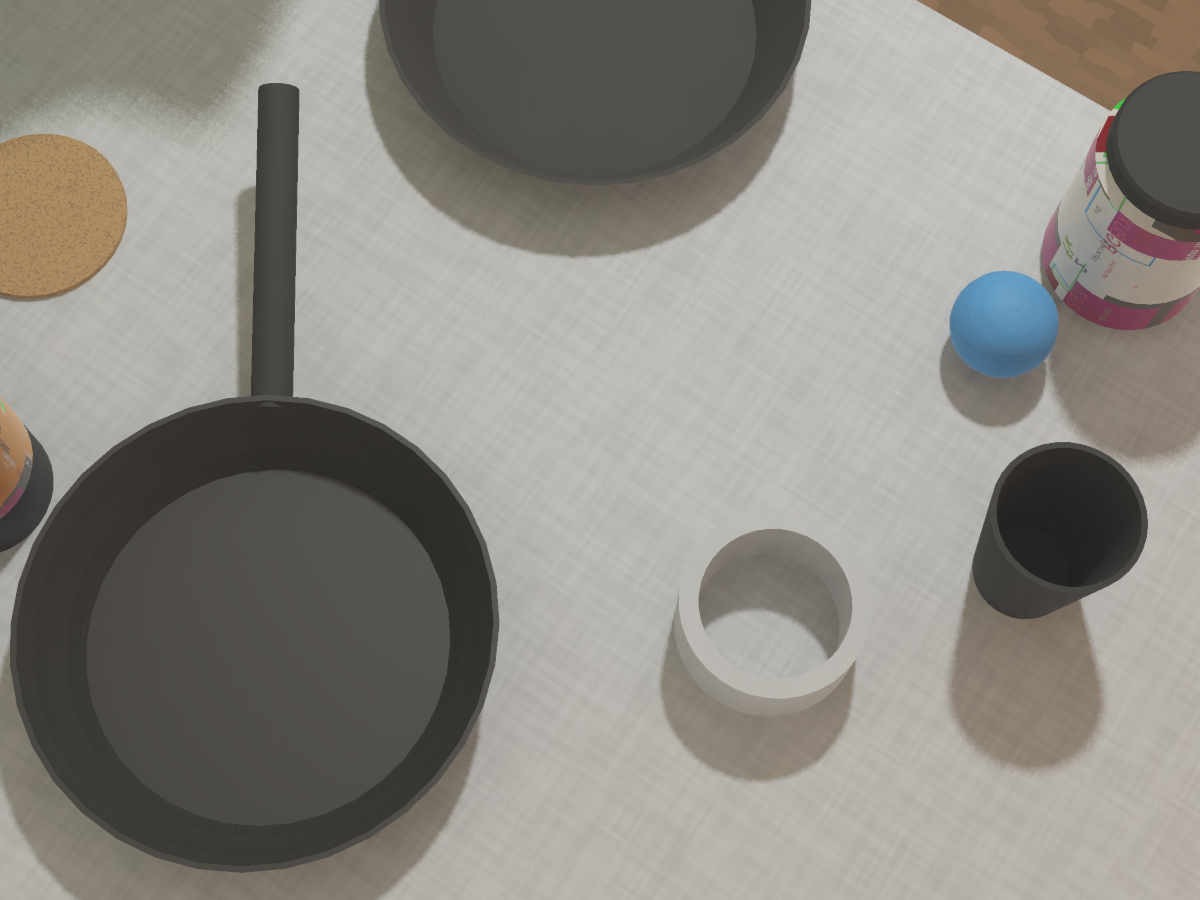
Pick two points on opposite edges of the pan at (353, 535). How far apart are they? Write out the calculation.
Physical size: about 20.4 cm
Edges: (140, 430), (497, 606)
Size in the image = sqrt((497 - 140)^2 + (606 - 430)^2) = 398 px
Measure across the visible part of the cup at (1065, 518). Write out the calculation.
Physical size: about 9.2 cm
Edges: (973, 561), (1137, 486)
Size in the image = sqrt((1137 - 973)^2 + (561 - 486)^2) = 180 px
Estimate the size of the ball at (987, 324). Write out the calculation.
Physical size: about 5.5 cm
Edges: (949, 324), (1057, 324)
Size in the image = 1057 - 949 = 108 px
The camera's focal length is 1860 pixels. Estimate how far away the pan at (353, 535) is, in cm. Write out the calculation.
Distance = focal length * physical size / size in the image = 1860 * 20.4 / 398 = 95.3 cm
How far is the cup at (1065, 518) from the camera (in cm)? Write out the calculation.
Distance = focal length * physical size / size in the image = 1860 * 9.2 / 180 = 95.1 cm
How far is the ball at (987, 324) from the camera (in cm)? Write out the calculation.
Distance = focal length * physical size / size in the image = 1860 * 5.5 / 108 = 94.7 cm
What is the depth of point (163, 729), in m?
0.940
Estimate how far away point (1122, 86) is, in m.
2.119
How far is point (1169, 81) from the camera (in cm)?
91.1
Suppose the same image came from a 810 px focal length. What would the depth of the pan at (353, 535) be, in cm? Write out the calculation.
Distance = focal length * physical size / size in the image = 810 * 20.4 / 398 = 41.5 cm
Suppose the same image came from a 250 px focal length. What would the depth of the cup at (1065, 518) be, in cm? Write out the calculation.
Distance = focal length * physical size / size in the image = 250 * 9.2 / 180 = 12.8 cm
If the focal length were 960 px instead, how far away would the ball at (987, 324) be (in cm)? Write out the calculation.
Distance = focal length * physical size / size in the image = 960 * 5.5 / 108 = 48.9 cm
